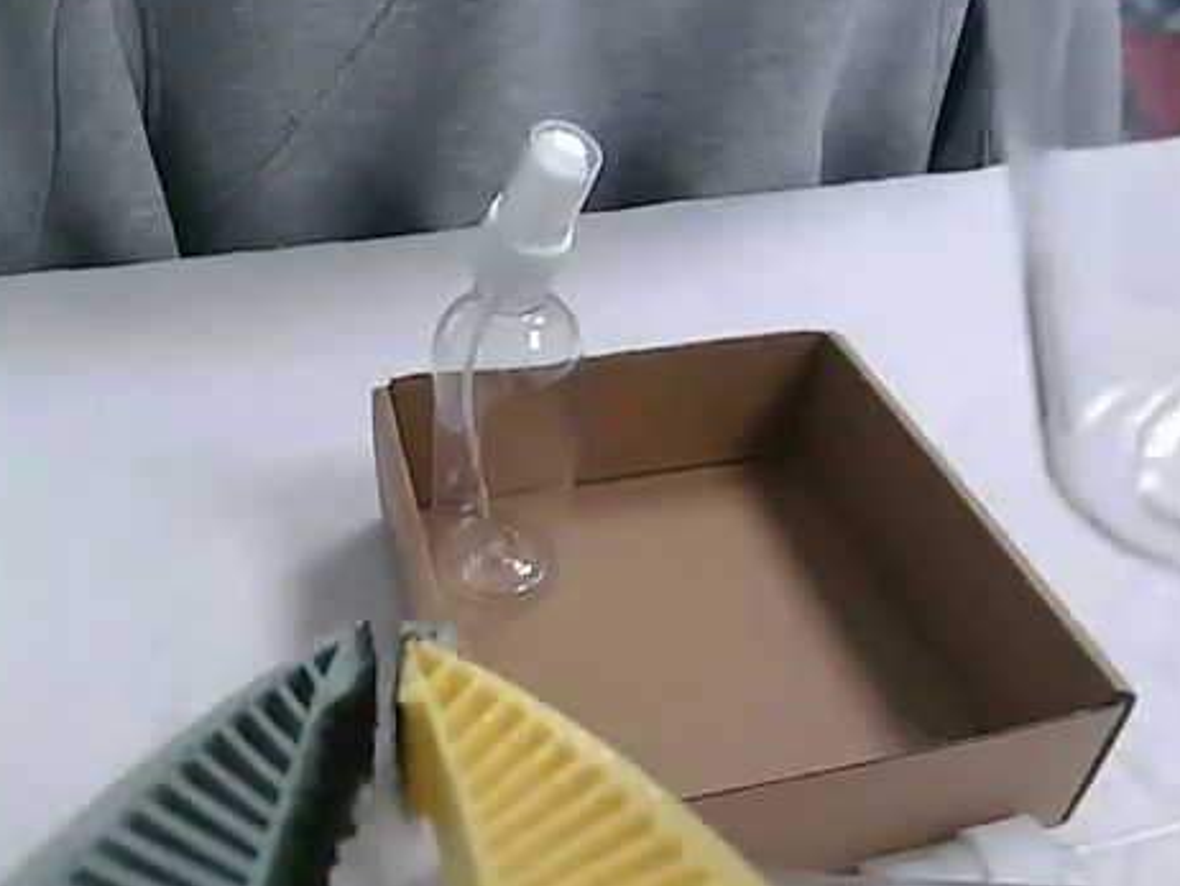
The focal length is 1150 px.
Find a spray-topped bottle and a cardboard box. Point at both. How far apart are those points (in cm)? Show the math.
Spray-topped bottle: pixel (504, 340), depth ≈ 34.1 cm
Cardboard box: pixel (790, 614), depth ≈ 39.4 cm
Difference in the image plane ≈ 13.4 cm
Depth difference = 39.4 - 34.1 = 5.3 cm
Straight-line distance = √(difference in the image plane² + depth difference²) = √(13.4² + 5.3²) = 14.4 cm
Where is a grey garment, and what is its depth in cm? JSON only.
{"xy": [220, 26], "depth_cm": 51.1}
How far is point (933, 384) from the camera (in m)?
0.487
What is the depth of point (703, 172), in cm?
59.5
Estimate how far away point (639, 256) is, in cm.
57.1
